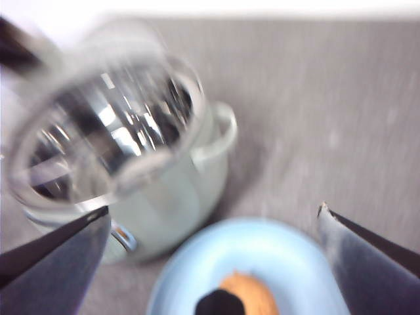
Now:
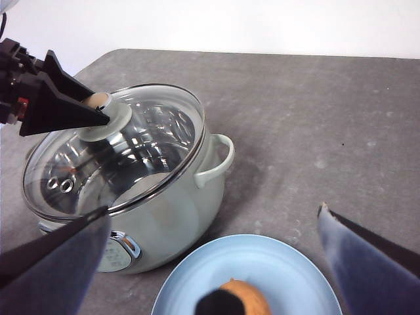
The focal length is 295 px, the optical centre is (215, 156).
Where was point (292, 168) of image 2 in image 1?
[302, 146]
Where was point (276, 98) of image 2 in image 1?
[285, 67]
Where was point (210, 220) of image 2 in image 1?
[213, 205]
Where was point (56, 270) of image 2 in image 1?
on the gripper
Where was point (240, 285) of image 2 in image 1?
[243, 279]
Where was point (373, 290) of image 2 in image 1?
on the gripper
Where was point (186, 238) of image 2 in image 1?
[186, 226]
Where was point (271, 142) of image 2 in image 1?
[279, 116]
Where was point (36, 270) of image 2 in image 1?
on the gripper
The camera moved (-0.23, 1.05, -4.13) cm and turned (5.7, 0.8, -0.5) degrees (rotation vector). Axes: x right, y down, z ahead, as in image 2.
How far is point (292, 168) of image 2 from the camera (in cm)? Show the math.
In image 1: (302, 146)
Lens distortion: small
With the camera's turn undone = (302, 146) rotated by (-5.7, -0.8, 0.5) degrees = (298, 176)
Shift in y = 176 - 168 = 8 px, too small to triangulate
Depth ≈ 46.9 cm
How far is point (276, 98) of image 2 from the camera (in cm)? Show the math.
In image 1: (285, 67)
Lens distortion: small
With the camera's turn undone = (285, 67) rotated by (-5.7, -0.8, 0.5) degrees = (280, 99)
Shift in x = 280 - 276 = 4 px, too small to triangulate
Depth ≈ 60.9 cm
